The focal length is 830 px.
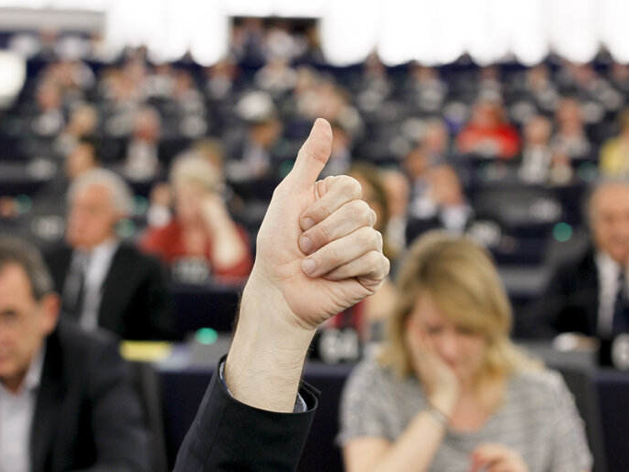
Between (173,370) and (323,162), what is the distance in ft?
4.39

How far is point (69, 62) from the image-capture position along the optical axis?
33.0 feet

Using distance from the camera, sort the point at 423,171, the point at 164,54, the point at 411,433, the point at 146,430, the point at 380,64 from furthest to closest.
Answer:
1. the point at 164,54
2. the point at 380,64
3. the point at 423,171
4. the point at 146,430
5. the point at 411,433

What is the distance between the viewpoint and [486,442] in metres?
1.63

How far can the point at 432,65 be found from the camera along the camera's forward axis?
11397mm

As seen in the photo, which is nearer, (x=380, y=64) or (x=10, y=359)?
(x=10, y=359)

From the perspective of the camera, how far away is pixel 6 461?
5.84 ft

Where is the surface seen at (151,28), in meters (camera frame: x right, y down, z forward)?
(-3.12, -3.97, 15.85)

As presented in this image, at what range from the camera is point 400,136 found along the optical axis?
26.9ft

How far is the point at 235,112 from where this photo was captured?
907 cm

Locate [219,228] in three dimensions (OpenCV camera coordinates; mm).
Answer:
(-449, -37, 3926)

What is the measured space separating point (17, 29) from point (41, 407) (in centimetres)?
1358

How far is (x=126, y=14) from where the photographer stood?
1561cm

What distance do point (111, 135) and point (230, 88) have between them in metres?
2.90

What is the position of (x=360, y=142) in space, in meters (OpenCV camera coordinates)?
(0.43, -0.88, 7.77)

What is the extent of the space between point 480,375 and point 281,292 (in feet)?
3.10

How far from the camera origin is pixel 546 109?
930 cm

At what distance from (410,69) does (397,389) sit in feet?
33.2

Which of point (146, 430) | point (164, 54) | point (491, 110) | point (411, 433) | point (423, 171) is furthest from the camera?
point (164, 54)

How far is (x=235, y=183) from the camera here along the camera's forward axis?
5.59 metres

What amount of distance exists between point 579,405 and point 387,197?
1169 mm

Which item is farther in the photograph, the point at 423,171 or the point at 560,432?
the point at 423,171
